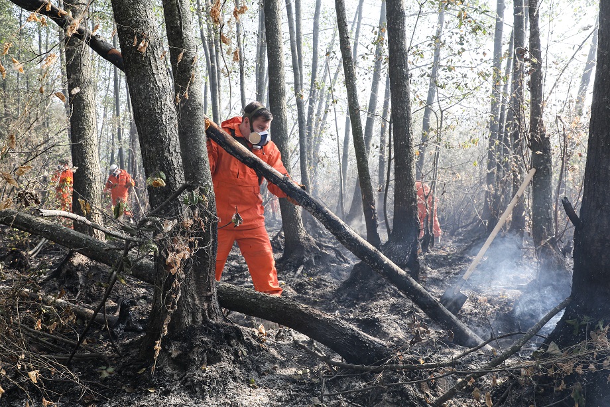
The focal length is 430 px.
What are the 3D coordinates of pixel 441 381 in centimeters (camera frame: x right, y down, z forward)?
(91, 119, 284)

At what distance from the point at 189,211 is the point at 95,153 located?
279 centimetres

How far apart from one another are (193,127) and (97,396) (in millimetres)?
1696

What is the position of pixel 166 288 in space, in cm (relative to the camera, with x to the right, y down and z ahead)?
(-86, 53, 265)

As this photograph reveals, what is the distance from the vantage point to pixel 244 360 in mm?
2836

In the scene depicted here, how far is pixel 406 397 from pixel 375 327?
123cm

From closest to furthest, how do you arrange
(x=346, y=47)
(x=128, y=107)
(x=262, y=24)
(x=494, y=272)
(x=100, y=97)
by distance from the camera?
(x=346, y=47)
(x=494, y=272)
(x=262, y=24)
(x=128, y=107)
(x=100, y=97)

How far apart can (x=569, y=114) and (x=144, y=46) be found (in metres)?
5.16

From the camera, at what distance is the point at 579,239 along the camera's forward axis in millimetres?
2879

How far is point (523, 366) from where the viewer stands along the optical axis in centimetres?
252

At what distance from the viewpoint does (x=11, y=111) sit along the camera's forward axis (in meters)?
8.20

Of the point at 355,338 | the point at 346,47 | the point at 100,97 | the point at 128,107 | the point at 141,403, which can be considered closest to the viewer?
the point at 141,403

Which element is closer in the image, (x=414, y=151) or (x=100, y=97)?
(x=414, y=151)

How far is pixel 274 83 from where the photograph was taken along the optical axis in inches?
236

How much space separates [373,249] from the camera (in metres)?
3.86

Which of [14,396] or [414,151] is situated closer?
[14,396]

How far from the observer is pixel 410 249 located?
4.90 m

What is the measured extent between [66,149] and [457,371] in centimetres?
1675

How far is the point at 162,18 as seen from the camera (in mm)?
12742

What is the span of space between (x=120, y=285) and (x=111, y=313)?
2.16ft

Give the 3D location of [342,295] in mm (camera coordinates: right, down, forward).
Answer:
(432, 1062, 4902)

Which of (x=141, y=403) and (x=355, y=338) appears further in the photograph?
(x=355, y=338)

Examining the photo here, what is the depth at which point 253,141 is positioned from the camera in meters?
4.07
